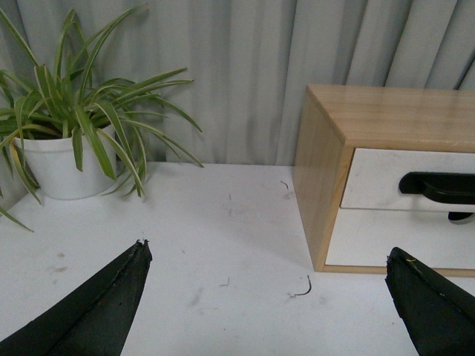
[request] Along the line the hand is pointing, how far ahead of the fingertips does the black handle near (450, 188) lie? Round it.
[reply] roughly 20 cm
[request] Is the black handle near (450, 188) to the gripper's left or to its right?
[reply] right
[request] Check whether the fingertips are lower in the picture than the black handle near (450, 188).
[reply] yes
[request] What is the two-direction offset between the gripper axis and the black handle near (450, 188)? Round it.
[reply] right 23 cm, down 10 cm
